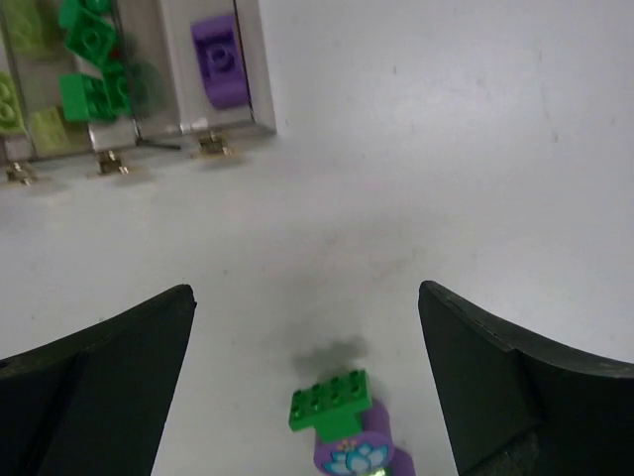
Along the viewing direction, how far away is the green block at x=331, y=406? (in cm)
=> That's 28.5 centimetres.
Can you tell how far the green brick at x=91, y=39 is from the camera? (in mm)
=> About 285 millimetres from the camera.
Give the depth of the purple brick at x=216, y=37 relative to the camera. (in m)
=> The purple brick at x=216, y=37 sits about 0.273 metres away.
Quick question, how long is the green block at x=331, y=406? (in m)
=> I'd say 0.065 metres.
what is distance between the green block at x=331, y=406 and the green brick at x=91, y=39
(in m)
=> I get 0.322 metres.
